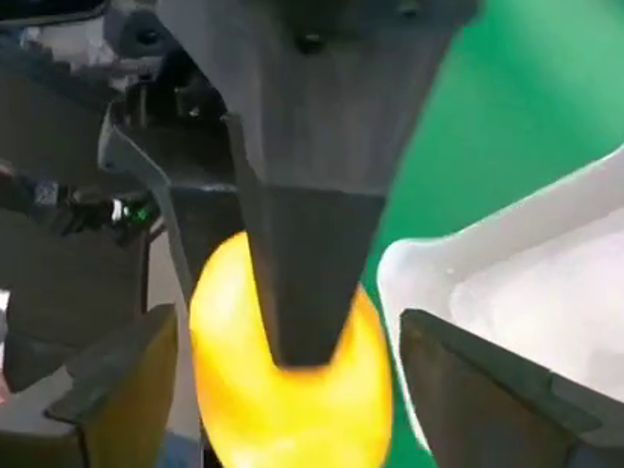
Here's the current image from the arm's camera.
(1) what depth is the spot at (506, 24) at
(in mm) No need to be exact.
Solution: 441
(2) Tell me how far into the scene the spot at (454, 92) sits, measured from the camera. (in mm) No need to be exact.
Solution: 456
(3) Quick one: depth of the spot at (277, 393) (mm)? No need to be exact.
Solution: 102
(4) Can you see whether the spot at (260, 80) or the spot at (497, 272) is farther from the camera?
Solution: spot at (497, 272)
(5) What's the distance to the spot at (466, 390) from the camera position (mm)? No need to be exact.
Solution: 84
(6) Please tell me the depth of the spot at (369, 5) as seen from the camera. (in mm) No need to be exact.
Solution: 93
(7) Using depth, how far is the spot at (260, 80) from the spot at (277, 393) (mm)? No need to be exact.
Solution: 63
